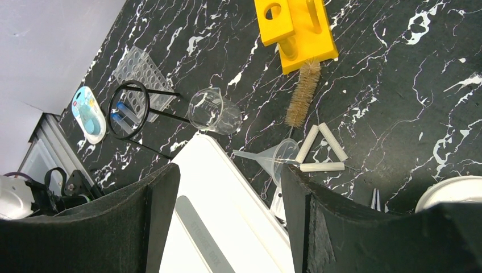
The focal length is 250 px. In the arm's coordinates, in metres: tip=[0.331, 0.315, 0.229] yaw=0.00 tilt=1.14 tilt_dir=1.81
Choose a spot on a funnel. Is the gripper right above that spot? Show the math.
Funnel: pixel (280, 153)
Spot straight below the gripper: (306, 180)
Error right in the image ≈ -0.032 m
Error up in the image ≈ 0.039 m
Image right, in the arm's axes = (cos(yaw), sin(yaw)) = (cos(0.00), sin(0.00)) = (1.000, 0.000)
Image up, in the arm's axes = (-sin(yaw), cos(yaw)) = (0.000, 1.000)
Move = error right · image right + error up · image up = -0.032 · (1.000, 0.000) + 0.039 · (0.000, 1.000) = (-0.032, 0.039) m
Goal = tip + move = (0.331, 0.315) + (-0.032, 0.039) = (0.299, 0.354) m
Distance to move = √((-0.032)² + 0.039²) = 0.050 m
Lined up (within 0.02 m)? 0.050 ≥ 0.02, so no
